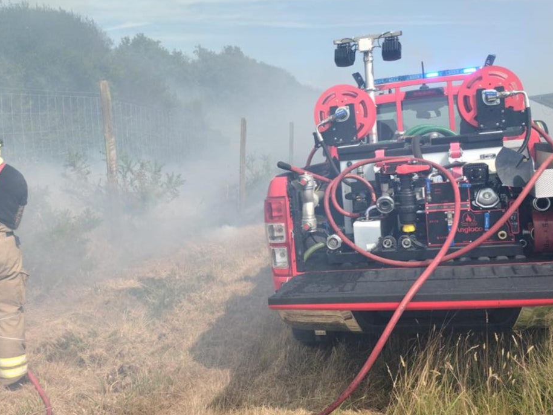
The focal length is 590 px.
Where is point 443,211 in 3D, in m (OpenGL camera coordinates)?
(1.10, -0.03, -3.89)

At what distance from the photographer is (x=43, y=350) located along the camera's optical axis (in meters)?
4.81

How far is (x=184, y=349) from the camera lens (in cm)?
471

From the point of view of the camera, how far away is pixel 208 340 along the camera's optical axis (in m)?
4.91

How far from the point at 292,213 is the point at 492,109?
177 centimetres

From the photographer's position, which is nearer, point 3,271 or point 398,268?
point 398,268

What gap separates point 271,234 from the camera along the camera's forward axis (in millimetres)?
3968

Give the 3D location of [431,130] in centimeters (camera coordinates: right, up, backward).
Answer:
(122, 61, -468)

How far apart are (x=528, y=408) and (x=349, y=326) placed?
98cm

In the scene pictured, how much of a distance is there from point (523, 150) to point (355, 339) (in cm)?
184

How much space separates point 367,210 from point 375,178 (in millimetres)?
232

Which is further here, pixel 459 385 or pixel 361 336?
pixel 361 336

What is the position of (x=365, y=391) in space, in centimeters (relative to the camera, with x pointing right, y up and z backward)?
(56, -114, -365)

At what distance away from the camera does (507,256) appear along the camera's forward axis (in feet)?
12.4

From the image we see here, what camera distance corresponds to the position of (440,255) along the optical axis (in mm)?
3236

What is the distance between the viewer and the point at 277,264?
399cm

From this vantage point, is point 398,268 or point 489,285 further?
point 398,268

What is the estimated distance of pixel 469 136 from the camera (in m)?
4.14

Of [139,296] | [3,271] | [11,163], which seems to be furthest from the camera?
[11,163]

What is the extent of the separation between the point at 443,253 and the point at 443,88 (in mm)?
3105

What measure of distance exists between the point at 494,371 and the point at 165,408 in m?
2.00

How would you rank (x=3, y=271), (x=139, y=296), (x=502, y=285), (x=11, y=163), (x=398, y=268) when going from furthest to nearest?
(x=11, y=163) > (x=139, y=296) > (x=3, y=271) > (x=398, y=268) > (x=502, y=285)

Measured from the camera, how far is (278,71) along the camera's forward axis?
56328 millimetres
